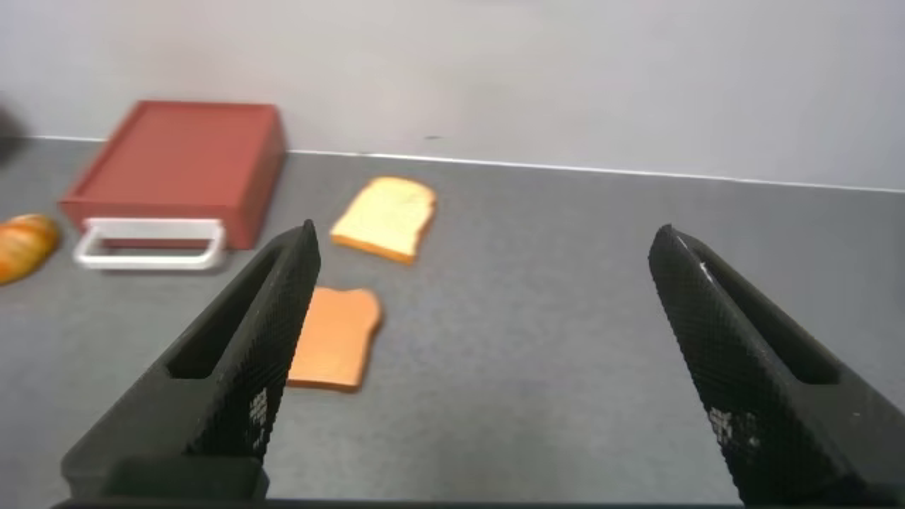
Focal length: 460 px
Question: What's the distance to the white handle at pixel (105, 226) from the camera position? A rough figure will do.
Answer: 0.52 meters.

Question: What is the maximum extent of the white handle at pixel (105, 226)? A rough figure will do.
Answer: 0.16 meters.

